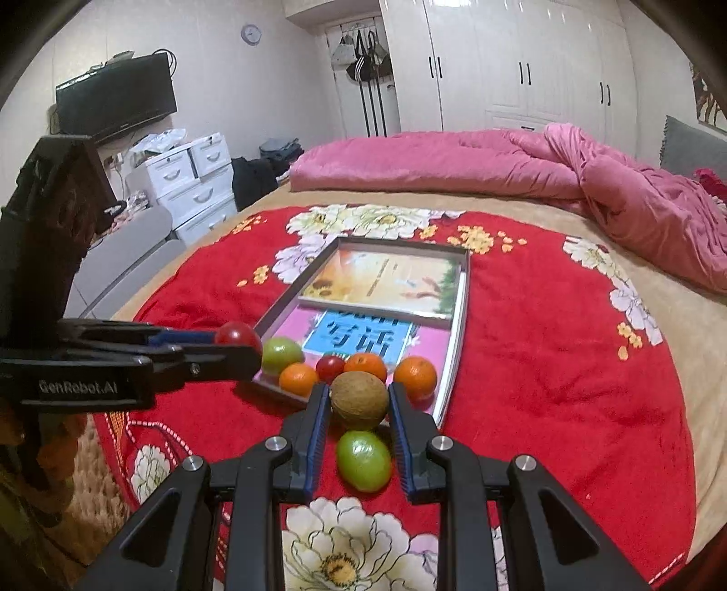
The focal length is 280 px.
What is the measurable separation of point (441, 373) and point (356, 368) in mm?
91

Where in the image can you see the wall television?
(116, 103)

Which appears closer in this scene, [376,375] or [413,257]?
[376,375]

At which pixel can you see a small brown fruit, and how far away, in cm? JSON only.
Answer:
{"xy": [360, 400], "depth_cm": 10.5}

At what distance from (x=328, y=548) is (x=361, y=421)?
0.498 ft

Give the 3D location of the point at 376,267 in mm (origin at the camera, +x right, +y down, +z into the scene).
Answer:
(25, -78, 423)

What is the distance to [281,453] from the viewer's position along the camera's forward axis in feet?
0.243

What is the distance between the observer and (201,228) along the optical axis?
51.81 inches

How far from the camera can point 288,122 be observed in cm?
220.3

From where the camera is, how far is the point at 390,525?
17.1 centimetres

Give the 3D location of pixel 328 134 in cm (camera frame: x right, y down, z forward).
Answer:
(-38.9, -222.7, 283.8)

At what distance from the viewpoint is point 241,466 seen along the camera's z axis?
6.7 centimetres

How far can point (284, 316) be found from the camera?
366 millimetres

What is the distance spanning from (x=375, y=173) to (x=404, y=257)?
44.7cm

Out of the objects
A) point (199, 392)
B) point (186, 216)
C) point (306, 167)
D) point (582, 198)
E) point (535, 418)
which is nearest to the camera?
point (535, 418)

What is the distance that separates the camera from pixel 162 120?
3.636 ft

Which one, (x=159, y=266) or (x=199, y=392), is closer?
(x=199, y=392)

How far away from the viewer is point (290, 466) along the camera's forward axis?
73mm

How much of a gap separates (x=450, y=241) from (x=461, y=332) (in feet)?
0.786
